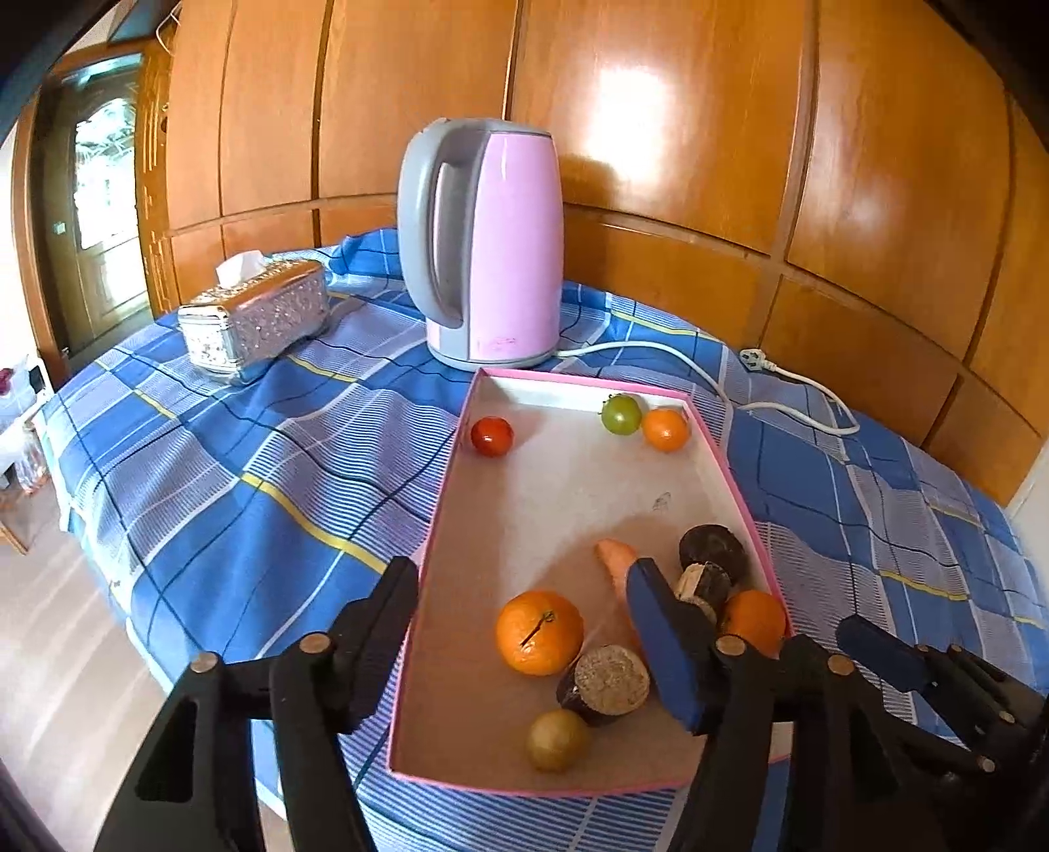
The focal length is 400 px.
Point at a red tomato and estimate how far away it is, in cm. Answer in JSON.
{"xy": [492, 436], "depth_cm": 28.0}
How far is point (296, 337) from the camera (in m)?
0.42
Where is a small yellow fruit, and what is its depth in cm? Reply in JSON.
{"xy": [556, 738], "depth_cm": 13.0}
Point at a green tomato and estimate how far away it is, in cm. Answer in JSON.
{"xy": [620, 413], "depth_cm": 31.3}
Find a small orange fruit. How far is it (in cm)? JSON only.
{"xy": [665, 429], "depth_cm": 30.4}
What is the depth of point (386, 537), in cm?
22.2
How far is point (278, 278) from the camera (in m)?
0.37
